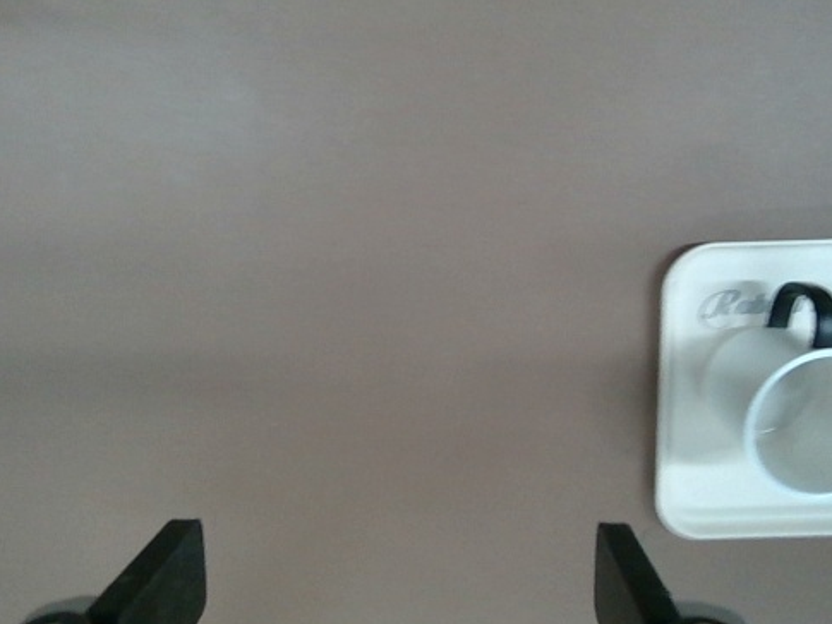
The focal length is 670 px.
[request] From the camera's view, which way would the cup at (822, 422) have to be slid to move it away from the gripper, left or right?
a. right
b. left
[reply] a.
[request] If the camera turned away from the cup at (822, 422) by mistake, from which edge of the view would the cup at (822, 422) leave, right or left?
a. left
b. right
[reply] b.
